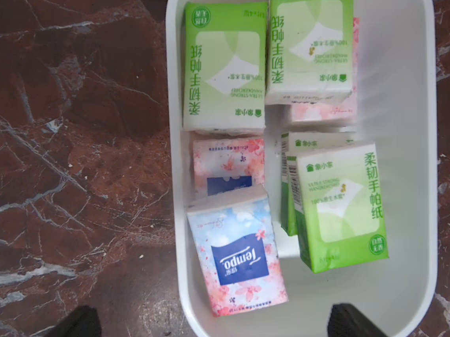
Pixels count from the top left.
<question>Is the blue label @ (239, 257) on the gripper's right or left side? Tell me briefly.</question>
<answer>Looks like right.</answer>
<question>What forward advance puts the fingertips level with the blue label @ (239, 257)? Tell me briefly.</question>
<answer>6.5 centimetres in the pointing direction.</answer>
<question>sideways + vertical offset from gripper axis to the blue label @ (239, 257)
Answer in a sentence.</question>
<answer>It's 1.7 centimetres right and 3.6 centimetres down.</answer>
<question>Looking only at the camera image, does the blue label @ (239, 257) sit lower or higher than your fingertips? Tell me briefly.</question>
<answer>The blue label @ (239, 257) is higher in the camera image.</answer>
